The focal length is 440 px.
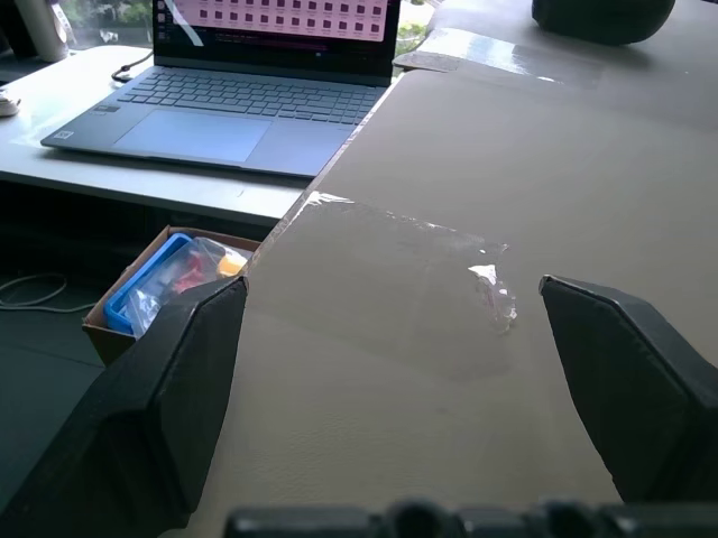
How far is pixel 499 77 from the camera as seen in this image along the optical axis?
0.308m

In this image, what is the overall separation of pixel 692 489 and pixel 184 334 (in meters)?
0.078

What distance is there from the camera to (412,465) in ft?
0.332

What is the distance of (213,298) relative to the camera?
0.270 feet

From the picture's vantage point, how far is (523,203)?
0.187 m

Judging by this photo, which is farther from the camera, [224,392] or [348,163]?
[348,163]

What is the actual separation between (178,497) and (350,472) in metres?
0.043

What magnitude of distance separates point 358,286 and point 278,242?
3.4 centimetres

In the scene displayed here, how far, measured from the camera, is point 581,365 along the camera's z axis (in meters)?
0.087

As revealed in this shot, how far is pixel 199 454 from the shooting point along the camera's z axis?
0.073m

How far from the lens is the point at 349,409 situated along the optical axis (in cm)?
11.1

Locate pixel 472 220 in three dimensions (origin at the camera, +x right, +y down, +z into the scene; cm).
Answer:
(4.5, -2.0, 17.6)

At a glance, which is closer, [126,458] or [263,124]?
[126,458]

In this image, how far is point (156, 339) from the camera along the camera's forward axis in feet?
0.226

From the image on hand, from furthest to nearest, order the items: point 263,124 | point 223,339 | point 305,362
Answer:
point 263,124 > point 305,362 > point 223,339

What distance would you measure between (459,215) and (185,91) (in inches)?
19.84

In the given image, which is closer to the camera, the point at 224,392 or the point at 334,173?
the point at 224,392

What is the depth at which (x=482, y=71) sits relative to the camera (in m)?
0.315

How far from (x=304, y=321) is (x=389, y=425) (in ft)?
0.132

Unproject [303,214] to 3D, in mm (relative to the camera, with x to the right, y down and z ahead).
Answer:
(-21, -22, 171)

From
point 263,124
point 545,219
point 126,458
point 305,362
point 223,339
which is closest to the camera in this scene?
point 126,458

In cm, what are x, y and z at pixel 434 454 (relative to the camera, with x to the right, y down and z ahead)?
(1.8, 4.3, 10.3)

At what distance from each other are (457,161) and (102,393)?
0.186m
